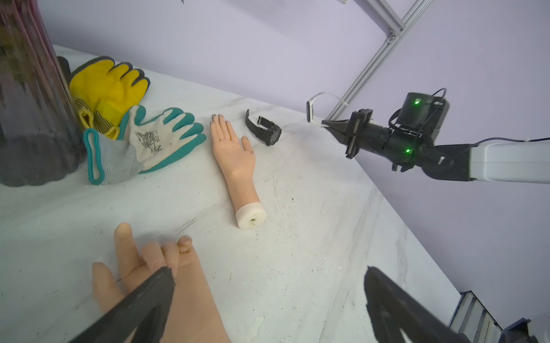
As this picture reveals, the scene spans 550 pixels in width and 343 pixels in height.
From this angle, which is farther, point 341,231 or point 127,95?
point 341,231

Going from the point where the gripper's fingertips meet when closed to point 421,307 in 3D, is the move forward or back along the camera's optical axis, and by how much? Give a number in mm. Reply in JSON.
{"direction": "back", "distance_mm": 26}

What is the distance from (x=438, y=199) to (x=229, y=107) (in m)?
0.714

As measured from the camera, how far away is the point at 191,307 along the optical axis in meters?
0.188

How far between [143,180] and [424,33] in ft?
3.007

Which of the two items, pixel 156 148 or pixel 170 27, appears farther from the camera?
pixel 170 27

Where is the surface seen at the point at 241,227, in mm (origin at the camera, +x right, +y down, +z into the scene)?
(-47, 90, 314)

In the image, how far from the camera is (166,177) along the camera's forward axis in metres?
0.313

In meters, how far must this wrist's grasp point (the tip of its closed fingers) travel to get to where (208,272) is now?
0.199

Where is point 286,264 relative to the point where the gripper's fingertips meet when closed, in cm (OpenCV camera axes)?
(2.6, 9.9, 22.8)

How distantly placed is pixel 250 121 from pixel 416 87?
0.603 meters

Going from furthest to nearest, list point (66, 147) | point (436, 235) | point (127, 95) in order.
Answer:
point (436, 235), point (127, 95), point (66, 147)

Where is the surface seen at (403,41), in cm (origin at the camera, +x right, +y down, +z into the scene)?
(48.5, -43.4, 70.1)

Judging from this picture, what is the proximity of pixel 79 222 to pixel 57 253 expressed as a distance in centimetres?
3.4

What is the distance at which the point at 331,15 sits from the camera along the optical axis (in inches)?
22.65

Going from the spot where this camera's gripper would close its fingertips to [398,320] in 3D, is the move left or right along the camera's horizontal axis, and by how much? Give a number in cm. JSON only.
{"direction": "right", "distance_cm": 4.8}

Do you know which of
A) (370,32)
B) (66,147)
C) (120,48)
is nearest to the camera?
(66,147)

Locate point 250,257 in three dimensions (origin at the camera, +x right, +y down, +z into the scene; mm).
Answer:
(-31, 129, 299)

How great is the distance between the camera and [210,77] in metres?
0.568

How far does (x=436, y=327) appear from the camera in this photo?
0.060 m

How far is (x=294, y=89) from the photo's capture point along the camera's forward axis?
0.723 meters

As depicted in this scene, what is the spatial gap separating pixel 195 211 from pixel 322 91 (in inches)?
27.20

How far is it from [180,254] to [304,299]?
198mm

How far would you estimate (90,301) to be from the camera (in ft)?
0.624

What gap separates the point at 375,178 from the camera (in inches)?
30.83

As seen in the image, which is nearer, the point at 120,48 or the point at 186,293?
the point at 186,293

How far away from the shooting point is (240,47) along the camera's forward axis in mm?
540
